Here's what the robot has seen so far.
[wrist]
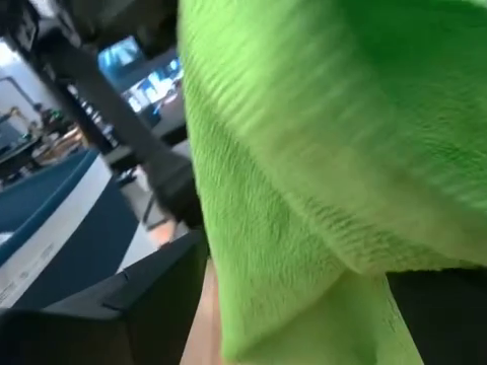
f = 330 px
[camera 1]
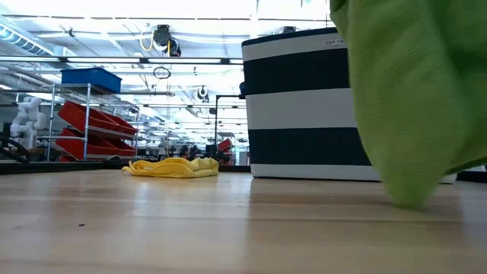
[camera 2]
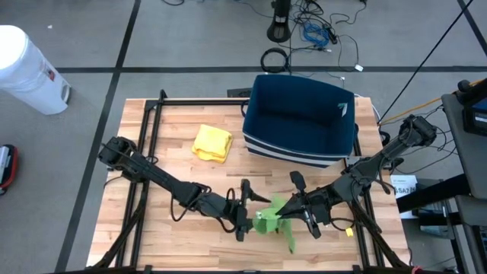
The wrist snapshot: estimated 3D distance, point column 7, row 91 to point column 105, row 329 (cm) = 438.3
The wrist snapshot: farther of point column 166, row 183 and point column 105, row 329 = point column 166, row 183
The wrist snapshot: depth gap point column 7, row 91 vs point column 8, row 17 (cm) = 343.8
